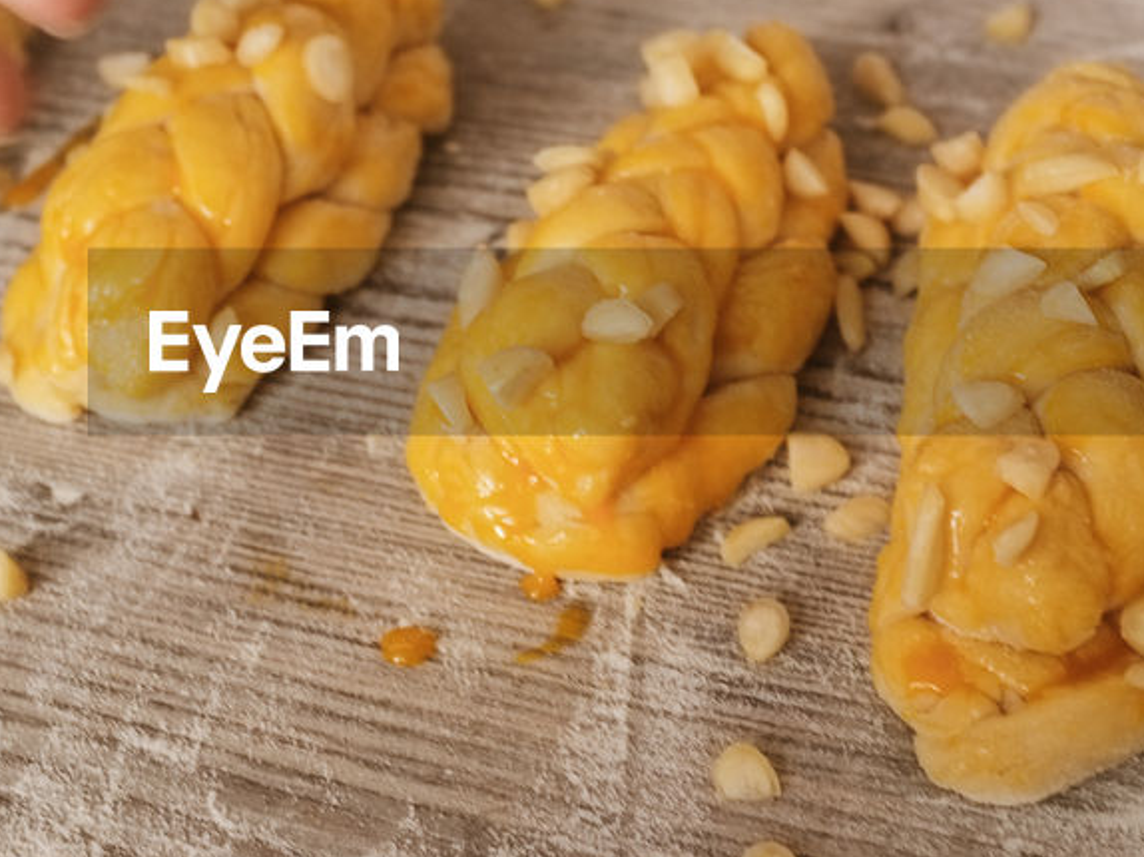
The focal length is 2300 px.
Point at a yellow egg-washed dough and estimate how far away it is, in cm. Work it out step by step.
Location: (1059, 451)
Edge pixels: (1023, 798), (1099, 68)
Span in pixels = √((1099 − 1023)² + (798 − 68)²) = 734 px
True span ≈ 11.0 cm
Depth = focal length × true span ÷ span in pixels = 2300 × 11.0 ÷ 734 = 34.5 cm
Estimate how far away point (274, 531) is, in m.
0.380
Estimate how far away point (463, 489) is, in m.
0.367
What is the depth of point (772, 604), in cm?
36.1
